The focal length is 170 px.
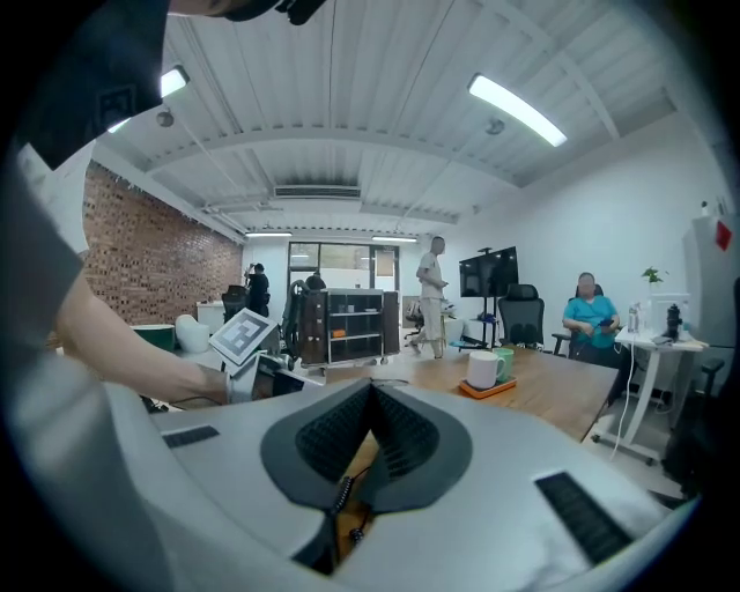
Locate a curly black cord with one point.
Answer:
(343,493)

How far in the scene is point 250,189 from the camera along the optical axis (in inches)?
94.75

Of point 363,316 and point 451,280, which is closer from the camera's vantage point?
point 363,316

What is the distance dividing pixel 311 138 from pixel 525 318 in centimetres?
292.2

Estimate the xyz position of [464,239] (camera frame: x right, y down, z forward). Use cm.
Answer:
(202.3, -111.8, 341.1)

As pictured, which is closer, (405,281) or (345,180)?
(345,180)

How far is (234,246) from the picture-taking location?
151.62 inches

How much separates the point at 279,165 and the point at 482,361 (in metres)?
3.03

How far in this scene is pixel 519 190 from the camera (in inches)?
81.02

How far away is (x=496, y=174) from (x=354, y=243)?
10.632ft

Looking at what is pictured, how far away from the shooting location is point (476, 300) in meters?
3.13

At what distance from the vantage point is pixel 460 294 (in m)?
3.42

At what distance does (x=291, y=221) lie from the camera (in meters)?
3.79

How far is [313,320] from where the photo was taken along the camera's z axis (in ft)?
6.23

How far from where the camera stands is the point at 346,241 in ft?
13.80

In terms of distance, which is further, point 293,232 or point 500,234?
point 293,232

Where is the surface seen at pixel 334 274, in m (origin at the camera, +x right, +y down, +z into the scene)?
(-0.853, -0.422, 4.180)

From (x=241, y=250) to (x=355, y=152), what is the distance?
411.2 cm
